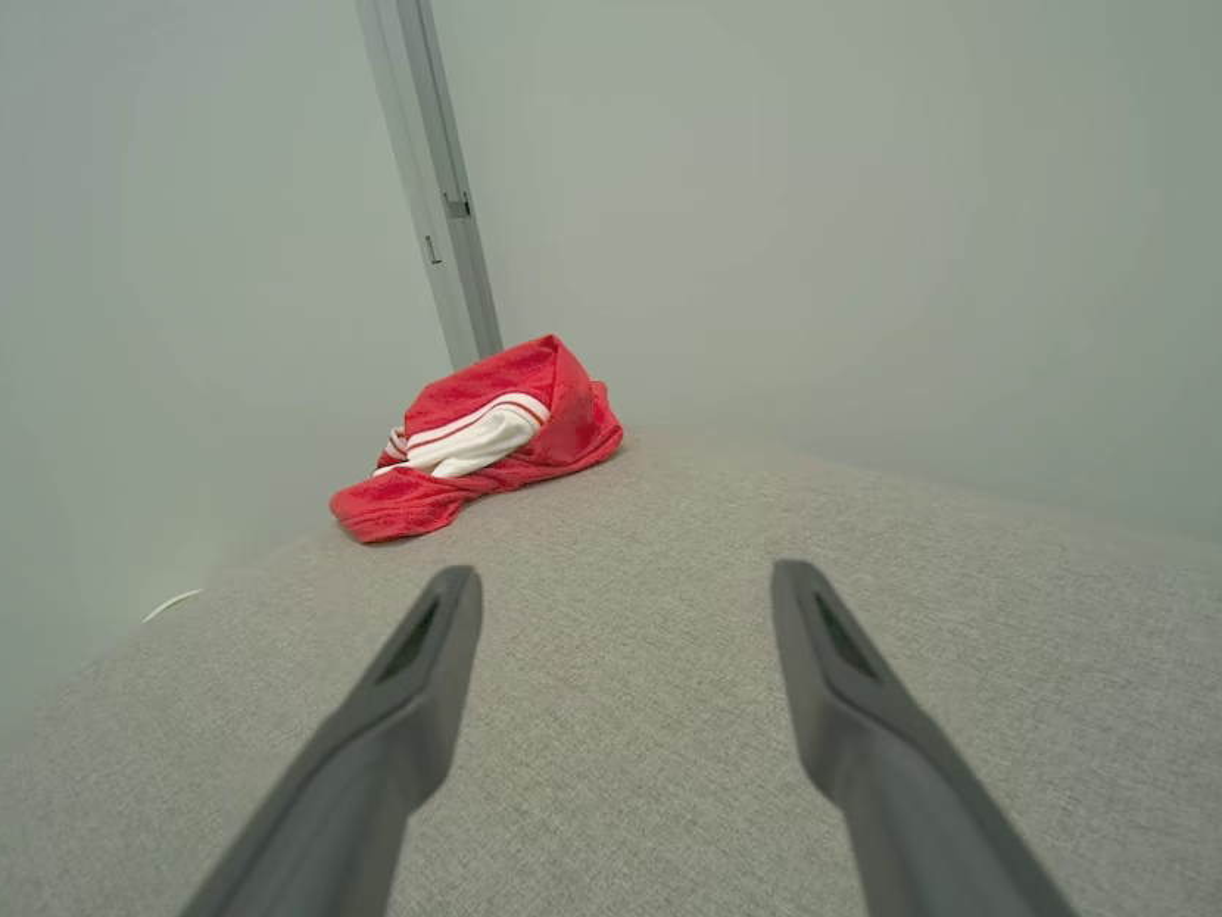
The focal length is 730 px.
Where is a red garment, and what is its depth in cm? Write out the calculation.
Pixel: (523, 392)
Edge pixels: (333, 496), (603, 385)
Apparent span = √((603 - 333)² + (496 - 385)²) = 292 px
Actual span ≈ 19.6 cm
Depth = focal length · actual span / apparent span = 730 · 19.6 / 292 = 49.0 cm
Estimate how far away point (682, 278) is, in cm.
84.7
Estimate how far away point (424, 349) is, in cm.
102.6
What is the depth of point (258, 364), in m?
0.88
